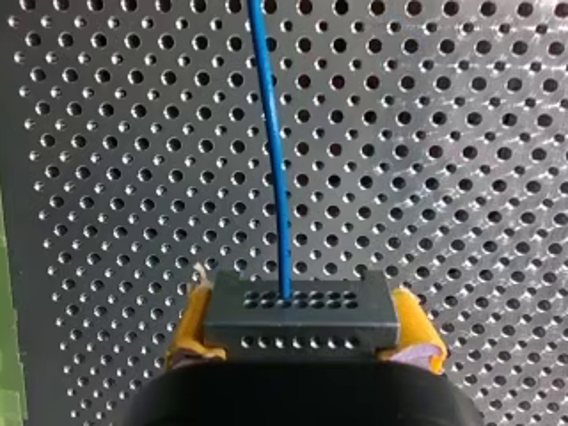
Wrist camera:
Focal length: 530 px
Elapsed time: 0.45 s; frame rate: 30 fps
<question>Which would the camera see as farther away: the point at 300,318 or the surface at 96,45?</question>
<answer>The surface at 96,45</answer>
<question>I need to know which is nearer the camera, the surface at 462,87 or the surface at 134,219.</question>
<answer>The surface at 462,87</answer>
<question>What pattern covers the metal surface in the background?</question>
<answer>Rows of round holes</answer>
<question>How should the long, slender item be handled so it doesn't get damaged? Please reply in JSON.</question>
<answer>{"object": "blue cable", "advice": ["hold it gently but firmly", "avoid sharp bends or kinks", "do not yank it"]}</answer>
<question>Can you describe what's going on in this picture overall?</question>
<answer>A thin blue cable runs from the top of the view down to a dark gripper part with small holes in it, flanked by yellow-orange pieces. Behind it is a shiny grey metal surface full of round holes, with a strip of green at the left edge.</answer>
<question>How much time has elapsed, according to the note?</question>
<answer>0.45 s</answer>
